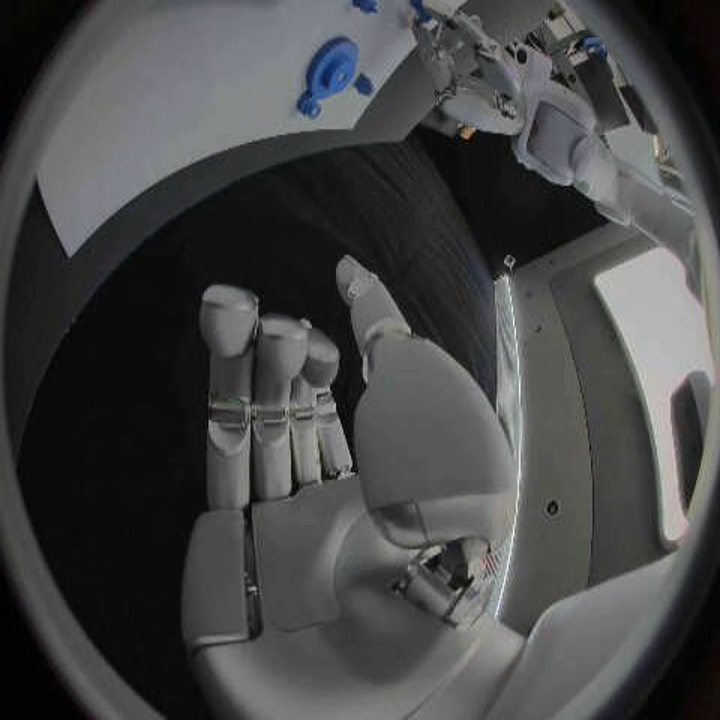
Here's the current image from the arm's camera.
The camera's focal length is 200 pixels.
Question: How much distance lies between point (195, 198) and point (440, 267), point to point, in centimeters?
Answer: Approximately 152 cm.

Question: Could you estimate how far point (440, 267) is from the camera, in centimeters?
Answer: Approximately 137 cm.

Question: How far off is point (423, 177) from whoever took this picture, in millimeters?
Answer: Approximately 1592 mm.

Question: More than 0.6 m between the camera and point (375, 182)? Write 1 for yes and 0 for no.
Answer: 1

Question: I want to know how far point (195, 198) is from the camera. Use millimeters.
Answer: Approximately 146 mm.

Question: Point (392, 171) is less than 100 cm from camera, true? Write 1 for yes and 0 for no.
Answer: 0

